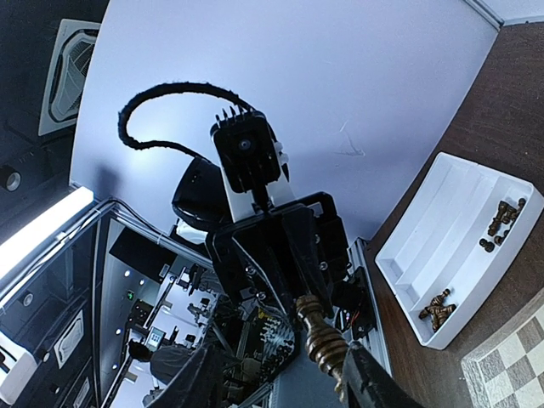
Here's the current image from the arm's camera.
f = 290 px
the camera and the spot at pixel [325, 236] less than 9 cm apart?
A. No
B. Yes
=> A
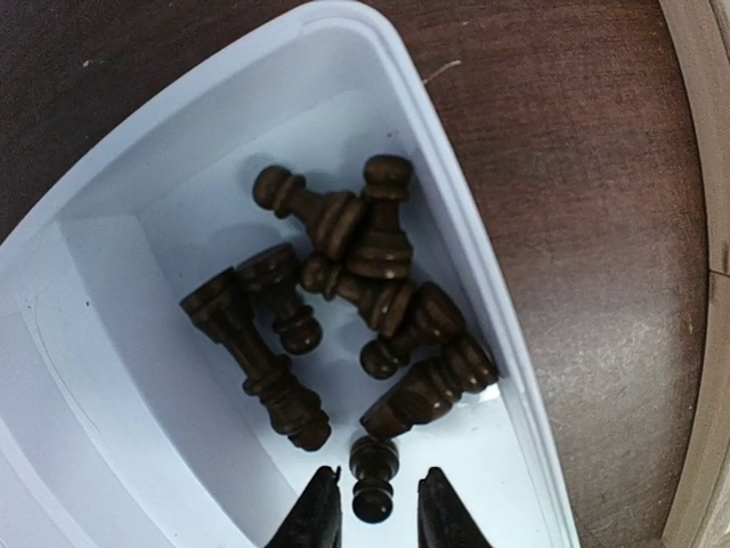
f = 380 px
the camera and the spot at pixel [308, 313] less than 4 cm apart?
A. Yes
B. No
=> B
